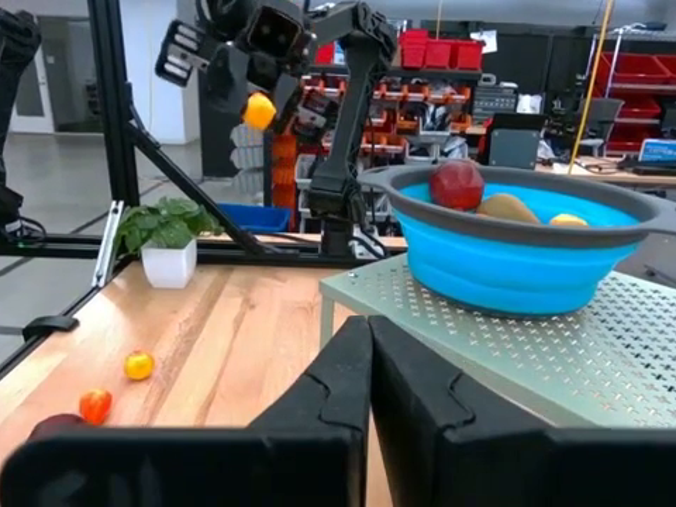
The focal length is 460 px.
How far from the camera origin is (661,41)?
4634 mm

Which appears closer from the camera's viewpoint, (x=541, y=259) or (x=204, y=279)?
(x=541, y=259)

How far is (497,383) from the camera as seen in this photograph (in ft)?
0.879

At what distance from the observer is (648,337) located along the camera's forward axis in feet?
1.032

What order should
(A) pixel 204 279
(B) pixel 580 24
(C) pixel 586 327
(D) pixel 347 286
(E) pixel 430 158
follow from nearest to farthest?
(C) pixel 586 327 < (D) pixel 347 286 < (A) pixel 204 279 < (E) pixel 430 158 < (B) pixel 580 24

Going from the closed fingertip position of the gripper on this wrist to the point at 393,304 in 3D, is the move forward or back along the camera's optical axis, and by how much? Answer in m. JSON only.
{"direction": "forward", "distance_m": 0.231}

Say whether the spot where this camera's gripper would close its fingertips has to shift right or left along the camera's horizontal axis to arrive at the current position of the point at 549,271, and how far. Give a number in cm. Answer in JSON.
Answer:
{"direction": "right", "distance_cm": 12.7}

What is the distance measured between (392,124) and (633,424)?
222.6 cm

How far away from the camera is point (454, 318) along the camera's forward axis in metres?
0.325

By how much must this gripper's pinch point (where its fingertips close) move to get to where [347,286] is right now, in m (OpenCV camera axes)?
(0.001, 0.008, 0.263)

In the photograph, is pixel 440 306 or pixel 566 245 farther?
pixel 440 306

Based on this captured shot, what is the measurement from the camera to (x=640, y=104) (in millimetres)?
4463

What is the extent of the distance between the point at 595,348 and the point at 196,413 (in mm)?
350

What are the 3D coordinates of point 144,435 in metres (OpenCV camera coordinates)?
(-0.015, 0.014, 0.034)

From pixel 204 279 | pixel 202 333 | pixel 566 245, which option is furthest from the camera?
pixel 204 279

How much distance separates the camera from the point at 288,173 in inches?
109.93

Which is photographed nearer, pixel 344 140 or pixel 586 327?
pixel 586 327

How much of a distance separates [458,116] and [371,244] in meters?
1.718

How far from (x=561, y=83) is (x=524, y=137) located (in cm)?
310.7

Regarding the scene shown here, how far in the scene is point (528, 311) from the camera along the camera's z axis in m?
0.318

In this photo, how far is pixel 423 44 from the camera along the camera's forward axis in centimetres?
215.9

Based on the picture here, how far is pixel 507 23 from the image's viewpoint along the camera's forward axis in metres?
4.718

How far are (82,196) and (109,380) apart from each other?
3832 mm

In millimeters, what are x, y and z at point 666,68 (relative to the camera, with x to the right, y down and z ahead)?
(3150, -1778, 4452)

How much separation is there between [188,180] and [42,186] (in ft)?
13.125

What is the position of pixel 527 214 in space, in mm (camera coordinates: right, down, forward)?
(159, -33, 387)

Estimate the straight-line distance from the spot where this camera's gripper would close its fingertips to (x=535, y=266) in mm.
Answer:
214
